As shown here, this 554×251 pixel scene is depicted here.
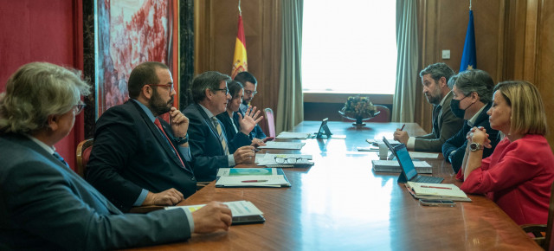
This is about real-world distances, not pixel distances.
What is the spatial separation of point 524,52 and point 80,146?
5.47 m

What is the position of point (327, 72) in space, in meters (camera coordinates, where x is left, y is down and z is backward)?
(-0.77, -0.80, -7.59)

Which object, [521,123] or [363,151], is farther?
[363,151]

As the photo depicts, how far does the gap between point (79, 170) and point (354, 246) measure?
1371 millimetres

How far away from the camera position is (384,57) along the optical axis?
739 centimetres

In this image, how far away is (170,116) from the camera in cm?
279

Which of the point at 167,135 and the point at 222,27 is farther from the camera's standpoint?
the point at 222,27

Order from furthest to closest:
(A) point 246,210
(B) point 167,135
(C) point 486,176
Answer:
(B) point 167,135, (C) point 486,176, (A) point 246,210

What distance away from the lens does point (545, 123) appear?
2.16 m

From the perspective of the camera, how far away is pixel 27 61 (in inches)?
122

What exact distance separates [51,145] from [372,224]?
1.02 meters

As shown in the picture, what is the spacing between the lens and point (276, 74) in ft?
24.3

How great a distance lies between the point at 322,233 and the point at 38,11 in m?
2.55

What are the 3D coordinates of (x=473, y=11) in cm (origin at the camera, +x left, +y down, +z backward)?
(-266, -154, -681)

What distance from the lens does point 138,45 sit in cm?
466

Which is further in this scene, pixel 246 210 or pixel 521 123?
pixel 521 123

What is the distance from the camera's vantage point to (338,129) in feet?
17.1

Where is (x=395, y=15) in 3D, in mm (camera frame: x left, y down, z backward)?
(-1712, -1599, -7277)

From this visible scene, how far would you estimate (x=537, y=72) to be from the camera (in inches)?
227

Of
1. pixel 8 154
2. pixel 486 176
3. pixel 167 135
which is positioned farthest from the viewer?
pixel 167 135

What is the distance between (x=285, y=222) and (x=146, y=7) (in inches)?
149

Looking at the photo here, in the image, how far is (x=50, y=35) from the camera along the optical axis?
332cm

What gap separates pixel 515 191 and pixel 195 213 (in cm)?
141
